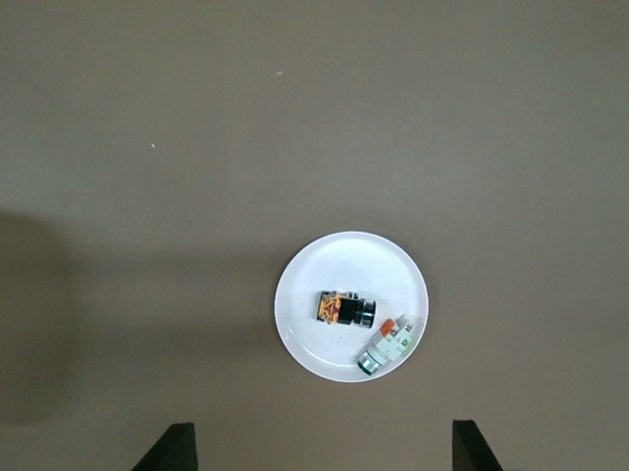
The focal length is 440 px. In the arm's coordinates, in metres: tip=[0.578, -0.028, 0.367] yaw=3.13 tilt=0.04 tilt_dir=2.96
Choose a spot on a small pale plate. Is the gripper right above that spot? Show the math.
Small pale plate: pixel (341, 263)
Going straight down, the gripper lands at: (327, 283)
Gap right in the image ~ 0.017 m
Gap up in the image ~ 0.024 m
Image right, in the arm's axes = (cos(yaw), sin(yaw)) = (cos(3.13), sin(3.13)) = (-1.000, 0.012)
Image up, in the arm's axes = (-sin(yaw), cos(yaw)) = (-0.012, -1.000)
Move = gap right * image right + gap up * image up = 0.017 * (-1.000, 0.012) + 0.024 * (-0.012, -1.000) = (-0.017, -0.024) m
Target = tip + move = (0.578, -0.028) + (-0.017, -0.024) = (0.561, -0.052) m
Length of the move = sqrt((-0.017)**2 + (-0.024)**2) = 0.029 m
Lined up (within 0.02 m)? 0.029 >= 0.02, so no
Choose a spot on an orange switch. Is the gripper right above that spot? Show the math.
Orange switch: pixel (344, 309)
Going straight down, the gripper lands at: (327, 283)
Gap right in the image ~ 0.019 m
Gap up in the image ~ -0.027 m
Image right, in the arm's axes = (cos(yaw), sin(yaw)) = (cos(3.13), sin(3.13)) = (-1.000, 0.012)
Image up, in the arm's axes = (-sin(yaw), cos(yaw)) = (-0.012, -1.000)
Move = gap right * image right + gap up * image up = 0.019 * (-1.000, 0.012) + (-0.027) * (-0.012, -1.000) = (-0.019, 0.027) m
Target = tip + move = (0.578, -0.028) + (-0.019, 0.027) = (0.559, -0.001) m
Length of the move = sqrt((-0.019)**2 + 0.027**2) = 0.033 m
Lined up (within 0.02 m)? 0.033 >= 0.02, so no
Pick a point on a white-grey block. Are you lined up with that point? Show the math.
White-grey block: pixel (388, 343)
Going straight down, the gripper lands at: (327, 283)
Gap right in the image ~ 0.070 m
Gap up in the image ~ -0.068 m
Image right, in the arm's axes = (cos(yaw), sin(yaw)) = (cos(3.13), sin(3.13)) = (-1.000, 0.012)
Image up, in the arm's axes = (-sin(yaw), cos(yaw)) = (-0.012, -1.000)
Move = gap right * image right + gap up * image up = 0.070 * (-1.000, 0.012) + (-0.068) * (-0.012, -1.000) = (-0.069, 0.069) m
Target = tip + move = (0.578, -0.028) + (-0.069, 0.069) = (0.509, 0.041) m
Length of the move = sqrt((-0.069)**2 + 0.069**2) = 0.098 m
Lined up (within 0.02 m)? 0.098 >= 0.02, so no
